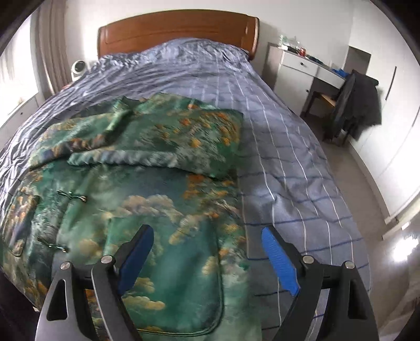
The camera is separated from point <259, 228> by 209 millimetres.
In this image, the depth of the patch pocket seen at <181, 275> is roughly 143 millimetres.
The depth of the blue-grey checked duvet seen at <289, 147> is 355 millimetres.
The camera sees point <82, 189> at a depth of 216 millimetres.
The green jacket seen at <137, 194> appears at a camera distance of 206 millimetres.
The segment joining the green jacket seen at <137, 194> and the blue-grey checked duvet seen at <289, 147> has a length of 350 millimetres.
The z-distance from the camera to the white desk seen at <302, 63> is 1090 millimetres.
